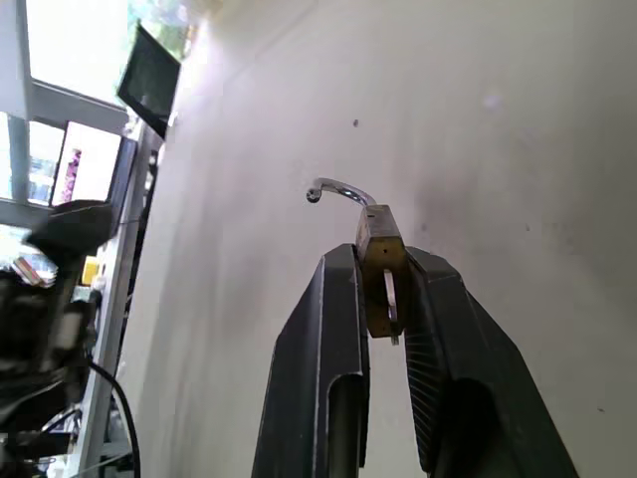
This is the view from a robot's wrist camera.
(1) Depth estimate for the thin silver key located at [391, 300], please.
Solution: About 82 mm
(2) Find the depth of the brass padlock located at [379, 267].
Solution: About 86 mm
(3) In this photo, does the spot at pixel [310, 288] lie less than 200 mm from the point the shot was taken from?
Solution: Yes
